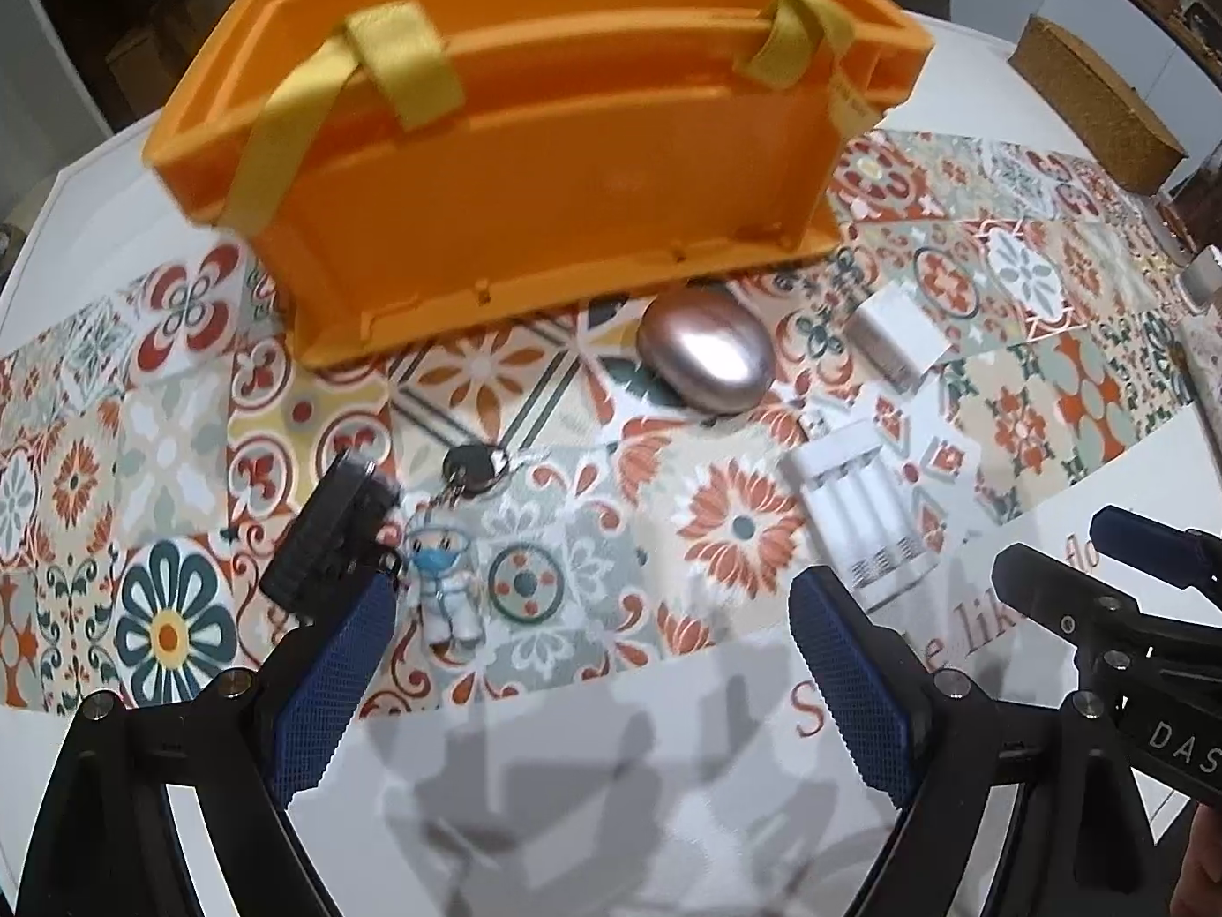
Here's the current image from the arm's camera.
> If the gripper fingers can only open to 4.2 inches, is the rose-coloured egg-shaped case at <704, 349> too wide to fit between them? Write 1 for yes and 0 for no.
0
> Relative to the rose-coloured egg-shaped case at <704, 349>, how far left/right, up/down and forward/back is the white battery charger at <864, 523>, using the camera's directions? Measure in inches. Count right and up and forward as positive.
(2.8, -2.9, -0.4)
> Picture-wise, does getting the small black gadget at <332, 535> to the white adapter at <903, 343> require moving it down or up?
up
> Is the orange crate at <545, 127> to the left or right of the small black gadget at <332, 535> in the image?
right
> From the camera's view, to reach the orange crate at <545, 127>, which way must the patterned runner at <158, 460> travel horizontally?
right
